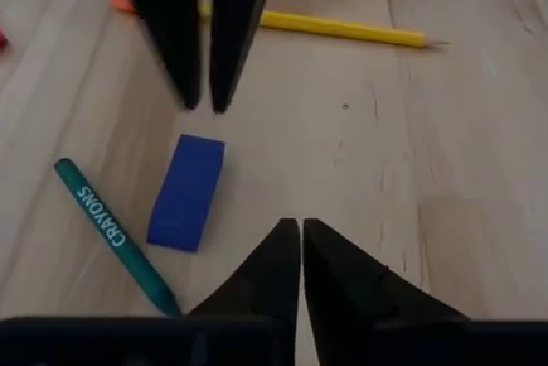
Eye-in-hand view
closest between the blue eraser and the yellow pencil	The blue eraser
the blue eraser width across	2 cm
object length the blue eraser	5 cm
